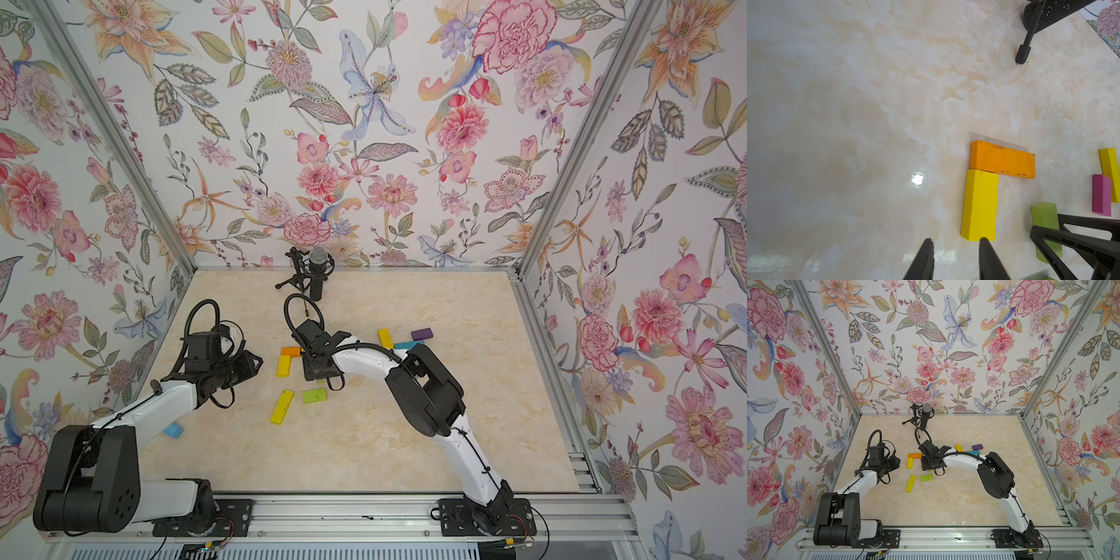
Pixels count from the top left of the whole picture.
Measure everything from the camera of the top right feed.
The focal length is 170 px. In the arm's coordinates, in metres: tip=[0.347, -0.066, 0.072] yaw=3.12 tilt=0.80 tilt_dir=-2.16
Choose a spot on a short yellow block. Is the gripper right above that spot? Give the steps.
Short yellow block: pixel (979, 204)
Going straight down, the gripper lands at: (922, 226)
Gap right in the image ≈ 0.050 m
Gap up in the image ≈ 0.015 m
Image right, in the arm's axes = (cos(yaw), sin(yaw)) = (cos(3.12), sin(3.12)) = (-1.000, 0.022)
Image up, in the arm's axes = (-sin(yaw), cos(yaw)) = (-0.022, -1.000)
Move = gap right · image right + gap up · image up = 0.050 · (-1.000, 0.022) + 0.015 · (-0.022, -1.000) = (-0.050, -0.014) m
New position = tip + move = (0.347, -0.066) + (-0.050, -0.014) = (0.297, -0.080) m
Distance to move = √((-0.050)² + (-0.014)²) = 0.052 m
Lined up (within 0.02 m)? 0.052 ≥ 0.02, so no
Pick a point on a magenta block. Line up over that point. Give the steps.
Magenta block: pixel (1101, 193)
Going straight down, the gripper lands at: (922, 226)
Gap right in the image ≈ 0.296 m
Gap up in the image ≈ 0.017 m
Image right, in the arm's axes = (cos(yaw), sin(yaw)) = (cos(3.12), sin(3.12)) = (-1.000, 0.022)
Image up, in the arm's axes = (-sin(yaw), cos(yaw)) = (-0.022, -1.000)
Move = gap right · image right + gap up · image up = 0.296 · (-1.000, 0.022) + 0.017 · (-0.022, -1.000) = (-0.296, -0.010) m
New position = tip + move = (0.347, -0.066) + (-0.296, -0.010) = (0.051, -0.076) m
Distance to move = √((-0.296)² + (-0.010)²) = 0.296 m
Lined up already (within 0.02 m)? 0.296 ≥ 0.02, so no
